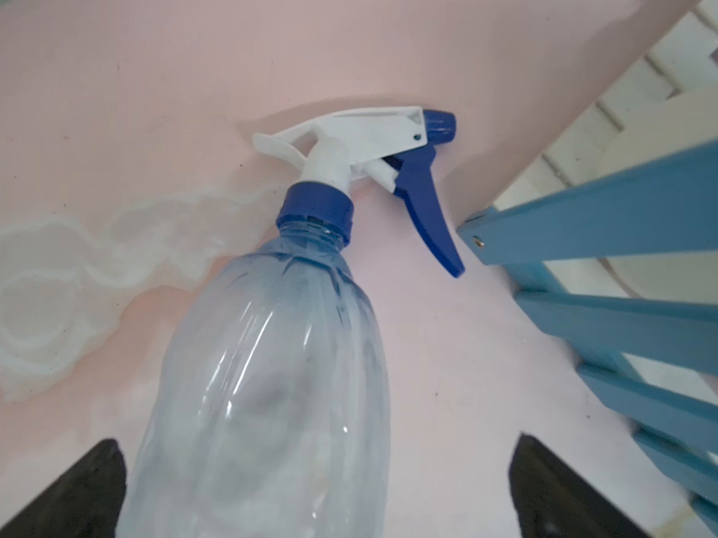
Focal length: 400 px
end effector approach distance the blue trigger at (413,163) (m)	0.106
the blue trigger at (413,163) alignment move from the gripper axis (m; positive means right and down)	+0.042, -0.035
